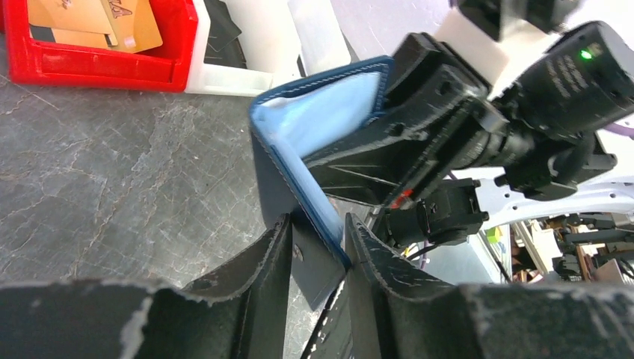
Operator: Would choosing the wallet be an error if the request was for whichever of the wallet and the card located at x=131, y=15 is further right in the image?
Robot: no
Operator: If a plate must go to the left of both the card located at x=131, y=15 and the wallet in the image, which one must it go beside, the wallet or the card located at x=131, y=15?
Robot: the card
Operator: Using top-left origin pixel coordinates, which of the card located at x=131, y=15 or the wallet has the minimum vertical coordinate?
Robot: the card
Operator: A gripper starting at the camera moves straight at a fixed speed. Which of the card located at x=131, y=15 or the wallet takes less time to reach?
Robot: the wallet
Operator: Suppose two copies of the red tray located at x=45, y=63 slid sideways at the same speed in opposite directions. Which way, left or right, is the one that exits the photo last going?
Robot: right
Operator: If you read the image row by row starting at the top edge, which of the wallet or the card located at x=131, y=15 comes up first?
Robot: the card
